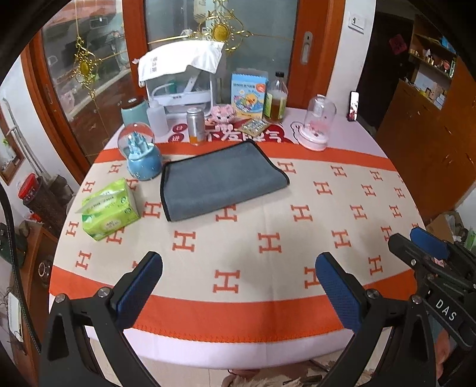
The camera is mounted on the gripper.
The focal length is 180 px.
> How long is the grey towel, measured along its longest visible side? Tell me briefly.
The maximum extent of the grey towel is roughly 0.294 metres.
